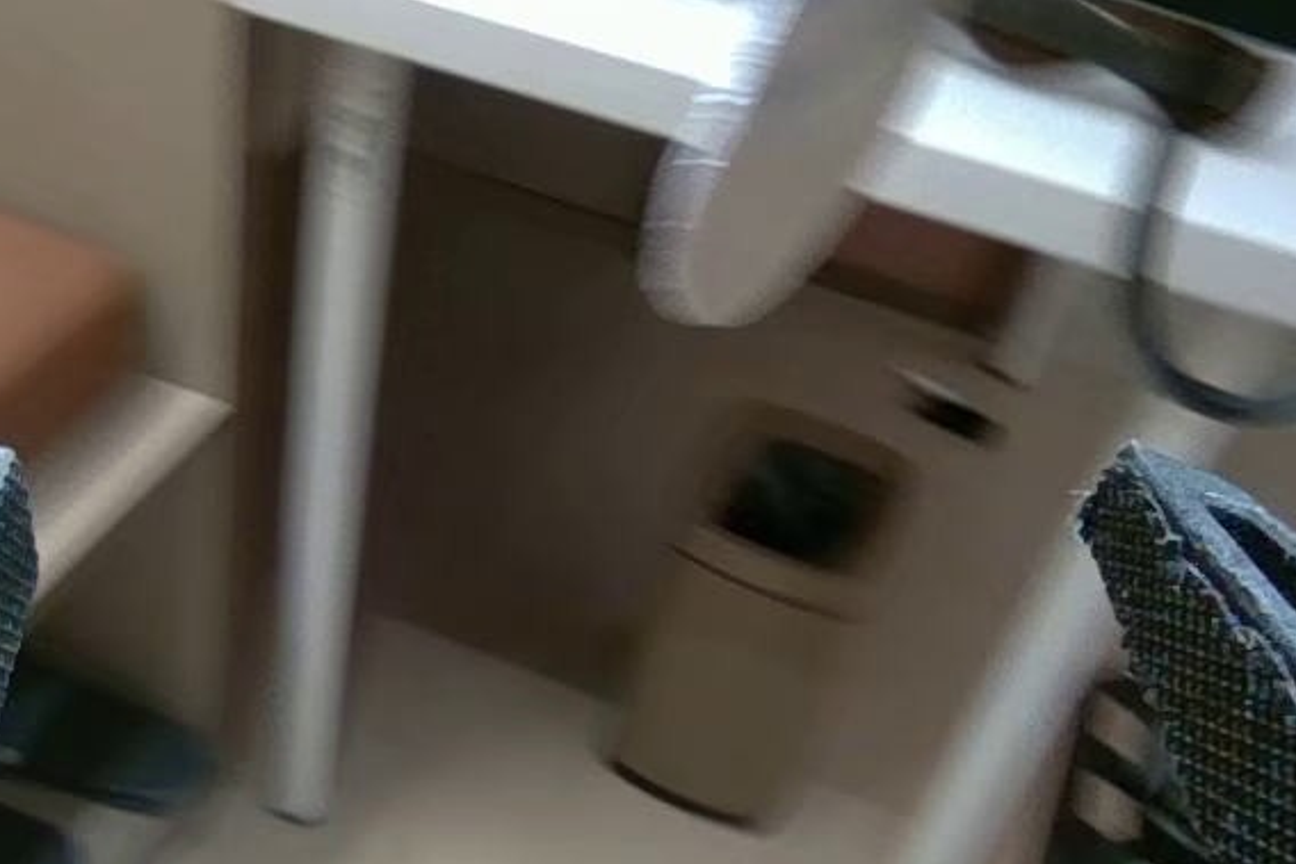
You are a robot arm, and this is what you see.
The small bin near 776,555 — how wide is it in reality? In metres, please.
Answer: 0.138 m
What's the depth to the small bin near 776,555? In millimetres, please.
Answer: 1110 mm
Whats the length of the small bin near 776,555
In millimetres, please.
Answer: 344 mm
